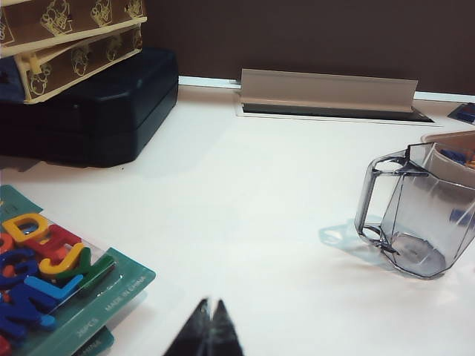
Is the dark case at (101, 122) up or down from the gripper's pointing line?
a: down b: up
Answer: a: down
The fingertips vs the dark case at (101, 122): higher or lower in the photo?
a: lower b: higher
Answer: a: lower
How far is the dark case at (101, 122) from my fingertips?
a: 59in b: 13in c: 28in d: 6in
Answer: b: 13in
